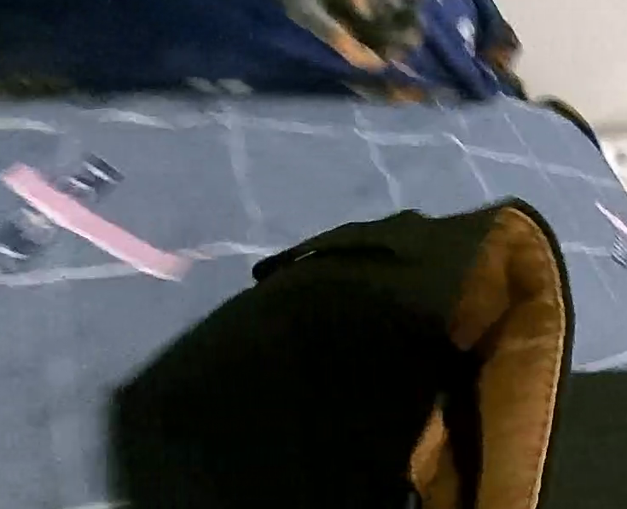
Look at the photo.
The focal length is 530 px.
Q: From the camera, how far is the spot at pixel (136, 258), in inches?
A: The camera is 11.2 inches from the spot at pixel (136, 258).
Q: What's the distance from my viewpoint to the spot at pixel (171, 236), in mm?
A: Estimated at 303 millimeters.
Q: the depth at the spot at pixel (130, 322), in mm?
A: Depth: 260 millimeters.
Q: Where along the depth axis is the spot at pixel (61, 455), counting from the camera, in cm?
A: Its depth is about 20.7 centimeters.
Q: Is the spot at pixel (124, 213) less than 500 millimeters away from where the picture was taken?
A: Yes.
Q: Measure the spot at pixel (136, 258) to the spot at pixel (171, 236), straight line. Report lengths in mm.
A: Close to 27 millimeters.
